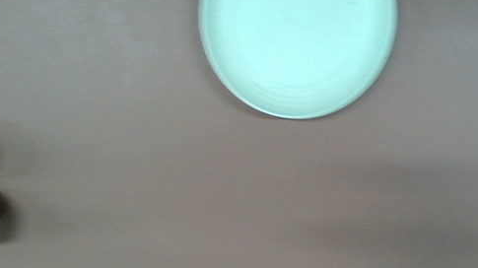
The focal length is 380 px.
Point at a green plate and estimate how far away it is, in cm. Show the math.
Position in the image: (298, 32)
Endpoints: (200, 36), (394, 36)
Size in pixels = 394 - 200 = 194 px
Physical size ≈ 23.3 cm
Distance = focal length * physical size / size in pixels = 380 * 23.3 / 194 = 45.6 cm
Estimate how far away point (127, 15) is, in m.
0.463
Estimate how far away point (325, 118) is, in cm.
49.8
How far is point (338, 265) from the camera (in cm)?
55.6
